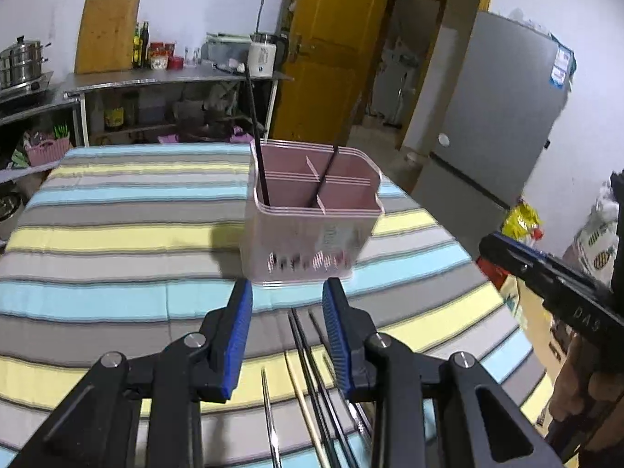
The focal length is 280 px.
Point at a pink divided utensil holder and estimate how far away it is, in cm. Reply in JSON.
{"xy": [313, 228], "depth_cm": 29.0}
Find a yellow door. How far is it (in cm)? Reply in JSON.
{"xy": [332, 35], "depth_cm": 153.7}
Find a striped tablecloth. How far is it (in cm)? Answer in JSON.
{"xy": [106, 238], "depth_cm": 32.2}
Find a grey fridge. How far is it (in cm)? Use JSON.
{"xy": [497, 104], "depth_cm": 86.9}
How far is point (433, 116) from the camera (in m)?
2.601
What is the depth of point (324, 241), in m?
0.307
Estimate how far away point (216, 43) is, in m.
1.336
